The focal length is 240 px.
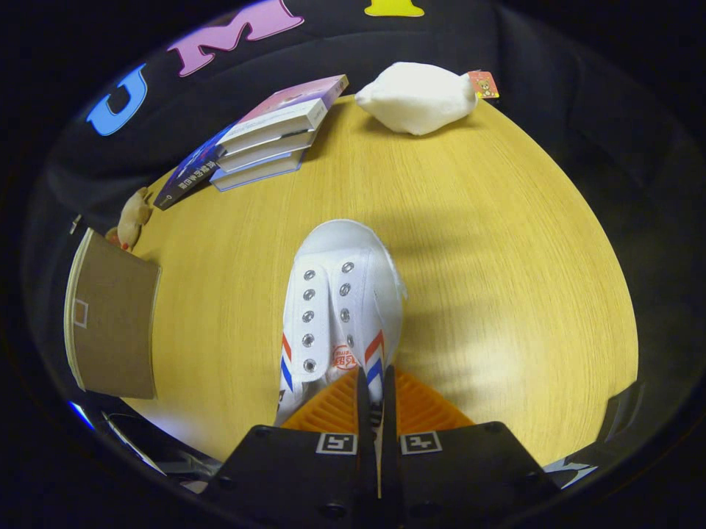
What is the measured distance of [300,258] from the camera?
0.572 feet

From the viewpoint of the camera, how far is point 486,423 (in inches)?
2.36

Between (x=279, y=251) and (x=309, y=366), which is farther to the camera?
(x=279, y=251)

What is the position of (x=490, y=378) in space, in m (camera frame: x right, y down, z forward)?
(0.102, 0.100, 0.143)

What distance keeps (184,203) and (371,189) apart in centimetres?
42.1

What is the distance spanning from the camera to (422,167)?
0.260 m

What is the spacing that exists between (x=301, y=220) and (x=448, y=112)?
0.254 meters

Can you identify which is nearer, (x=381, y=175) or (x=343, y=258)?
(x=343, y=258)

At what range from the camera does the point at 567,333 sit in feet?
0.439

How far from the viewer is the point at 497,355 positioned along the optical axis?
0.490 ft

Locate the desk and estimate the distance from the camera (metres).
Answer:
(490, 279), 0.179 metres

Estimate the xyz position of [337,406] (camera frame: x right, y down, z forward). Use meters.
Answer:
(-0.009, 0.076, 0.094)

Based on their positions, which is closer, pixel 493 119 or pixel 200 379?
pixel 200 379

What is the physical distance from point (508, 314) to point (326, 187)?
25.5cm

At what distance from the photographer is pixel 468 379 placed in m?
0.148

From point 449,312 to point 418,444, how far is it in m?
0.137

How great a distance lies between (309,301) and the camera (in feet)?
0.499

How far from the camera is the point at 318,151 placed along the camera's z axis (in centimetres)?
33.9
